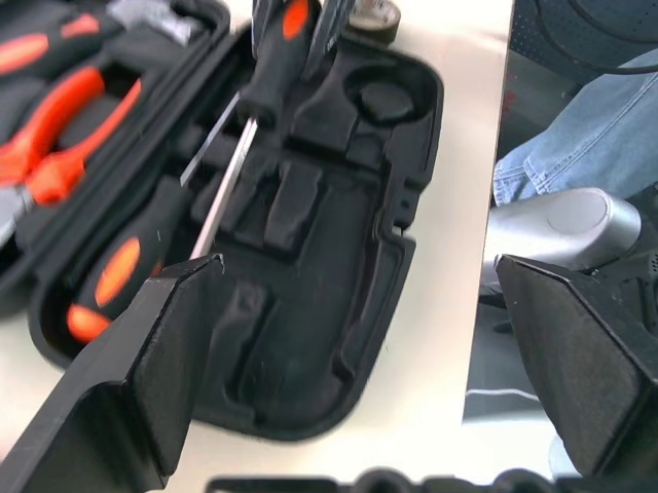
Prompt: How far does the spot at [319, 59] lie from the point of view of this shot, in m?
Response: roughly 0.221 metres

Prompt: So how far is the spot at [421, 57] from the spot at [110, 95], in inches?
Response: roughly 8.7 inches

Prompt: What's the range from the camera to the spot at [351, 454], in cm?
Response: roughly 16.9 centimetres

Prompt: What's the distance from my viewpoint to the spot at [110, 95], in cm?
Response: roughly 23.7 centimetres

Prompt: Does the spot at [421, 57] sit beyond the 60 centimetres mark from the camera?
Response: no

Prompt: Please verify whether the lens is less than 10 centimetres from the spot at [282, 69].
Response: no

